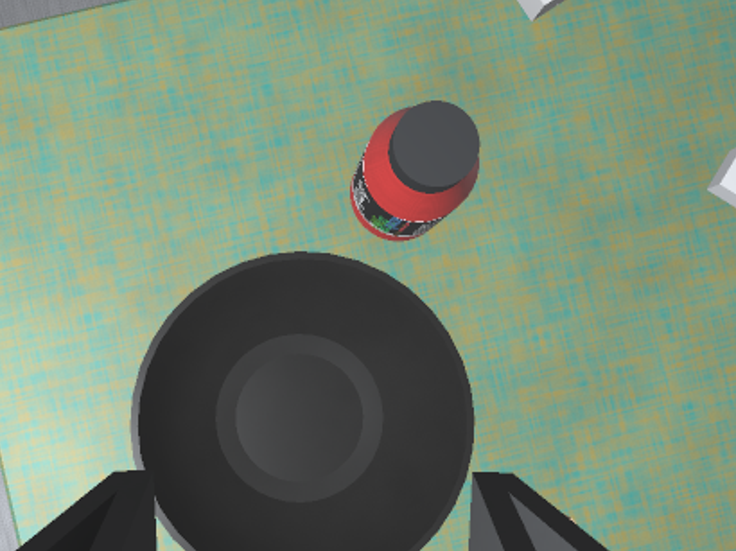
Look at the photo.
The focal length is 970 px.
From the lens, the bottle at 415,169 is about 33.6 centimeters away.
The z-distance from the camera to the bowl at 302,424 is 41.3 centimeters.
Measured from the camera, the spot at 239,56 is 43.0 centimeters away.
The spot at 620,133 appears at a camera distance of 44.5 centimeters.
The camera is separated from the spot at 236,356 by 41.1 centimeters.
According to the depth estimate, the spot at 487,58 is 44.1 centimeters from the camera.
